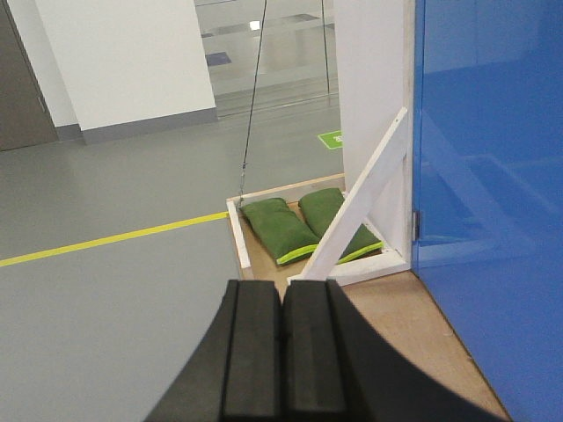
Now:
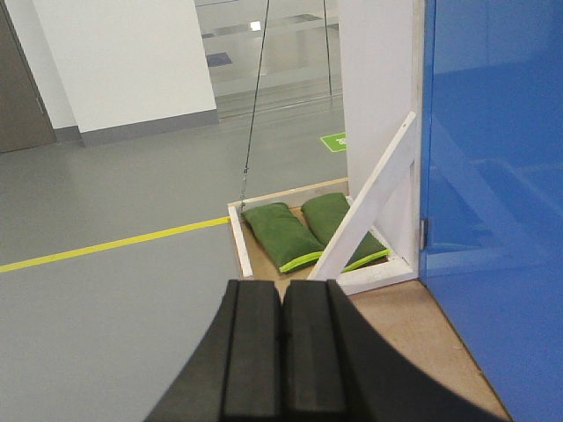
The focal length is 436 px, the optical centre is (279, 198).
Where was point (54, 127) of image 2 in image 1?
[56, 125]
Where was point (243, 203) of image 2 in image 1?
[241, 198]
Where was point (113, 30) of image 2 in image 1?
[113, 29]
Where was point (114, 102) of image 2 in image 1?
[115, 100]
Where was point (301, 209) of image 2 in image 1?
[298, 204]
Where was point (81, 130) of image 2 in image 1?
[82, 128]
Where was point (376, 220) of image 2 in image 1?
[370, 213]
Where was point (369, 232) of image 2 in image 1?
[362, 225]
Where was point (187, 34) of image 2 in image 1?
[187, 33]
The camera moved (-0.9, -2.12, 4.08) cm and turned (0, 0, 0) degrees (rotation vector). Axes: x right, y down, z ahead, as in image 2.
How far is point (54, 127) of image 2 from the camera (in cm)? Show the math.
In image 1: (56, 125)
Lens distortion: small
With the camera's turn undone = (56, 125) rotated by (0, 0, 0) degrees = (56, 125)
Parallax in x = 56 - 54 = 2 px, too small to triangulate
Depth by eye ≈ 325.7 cm
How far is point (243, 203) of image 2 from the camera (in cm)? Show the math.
In image 1: (241, 198)
Lens distortion: small
With the camera's turn undone = (241, 198) rotated by (0, 0, 0) degrees = (241, 198)
Parallax in y = 198 - 203 = -5 px, too small to triangulate
Depth by eye ≈ 187.9 cm
